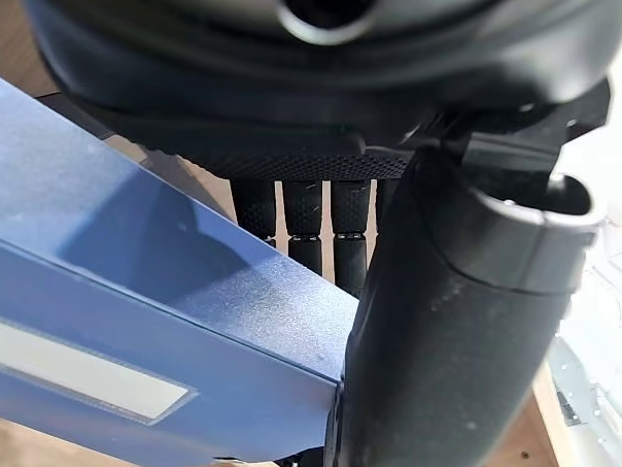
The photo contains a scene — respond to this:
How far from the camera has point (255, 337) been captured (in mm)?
98

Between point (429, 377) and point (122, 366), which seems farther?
point (122, 366)

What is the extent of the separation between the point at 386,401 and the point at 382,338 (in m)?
0.02

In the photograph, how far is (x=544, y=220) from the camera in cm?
5.0

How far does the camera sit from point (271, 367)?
0.327 feet

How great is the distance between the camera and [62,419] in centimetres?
15.2

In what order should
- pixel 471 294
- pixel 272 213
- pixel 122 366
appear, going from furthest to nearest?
pixel 272 213 → pixel 122 366 → pixel 471 294

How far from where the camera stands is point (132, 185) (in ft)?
0.34

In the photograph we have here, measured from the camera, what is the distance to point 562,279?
2.16 inches

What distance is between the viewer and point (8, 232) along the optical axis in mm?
77

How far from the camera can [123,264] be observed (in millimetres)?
90

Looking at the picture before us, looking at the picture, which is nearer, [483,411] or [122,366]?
[483,411]

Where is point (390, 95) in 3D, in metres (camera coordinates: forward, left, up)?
(0.052, -0.013, 0.023)

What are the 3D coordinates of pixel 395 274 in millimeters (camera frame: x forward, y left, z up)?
(67, -19, -9)

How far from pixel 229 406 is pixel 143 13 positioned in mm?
124

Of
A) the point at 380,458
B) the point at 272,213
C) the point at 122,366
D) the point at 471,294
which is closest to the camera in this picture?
the point at 471,294

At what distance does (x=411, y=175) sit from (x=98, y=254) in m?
0.08

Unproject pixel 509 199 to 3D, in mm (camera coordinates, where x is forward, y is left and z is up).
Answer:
(59, -39, 7)

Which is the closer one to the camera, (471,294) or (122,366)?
(471,294)

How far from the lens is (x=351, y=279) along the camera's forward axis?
0.520 ft

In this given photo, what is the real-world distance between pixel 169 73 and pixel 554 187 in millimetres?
72

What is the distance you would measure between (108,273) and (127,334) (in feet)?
0.07

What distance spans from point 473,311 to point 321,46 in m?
0.05
